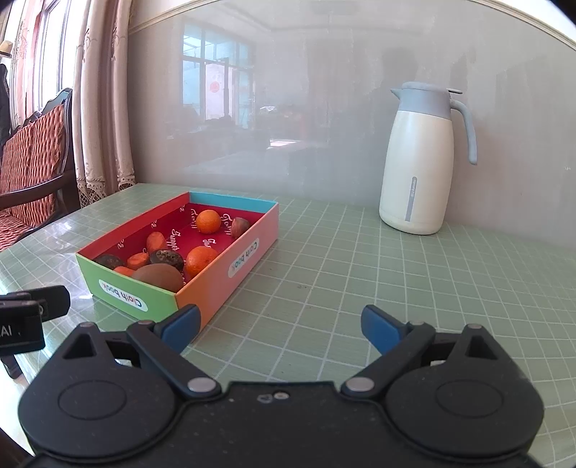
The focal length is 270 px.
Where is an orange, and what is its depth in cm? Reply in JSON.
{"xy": [208, 221], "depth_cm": 40.5}
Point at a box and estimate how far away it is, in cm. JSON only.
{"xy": [143, 301], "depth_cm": 21.5}
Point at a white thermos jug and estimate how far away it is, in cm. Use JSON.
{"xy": [418, 165], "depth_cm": 38.4}
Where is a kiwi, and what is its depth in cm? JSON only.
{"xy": [162, 255], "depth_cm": 29.9}
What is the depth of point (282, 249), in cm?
38.5
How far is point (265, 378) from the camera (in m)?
0.194
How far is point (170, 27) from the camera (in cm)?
52.9
